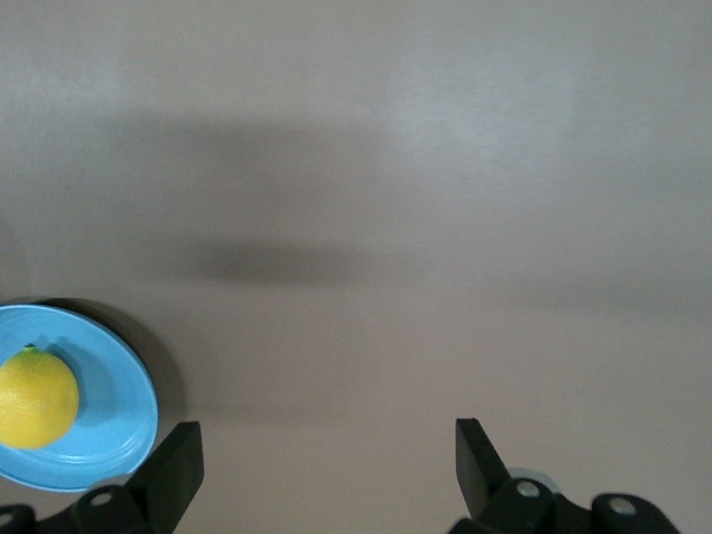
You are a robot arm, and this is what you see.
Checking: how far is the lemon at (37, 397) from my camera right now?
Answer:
approximately 34.6 cm
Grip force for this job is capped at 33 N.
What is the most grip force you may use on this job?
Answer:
I may use at most 33 N of grip force.
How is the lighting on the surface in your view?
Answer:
Soft and uneven, with blurry shadows
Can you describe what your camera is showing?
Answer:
I see a lemon on a round plate at the left of a plain, mostly empty surface, with dark gripper fingers along the bottom edge.
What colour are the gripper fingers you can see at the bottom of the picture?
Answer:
Black
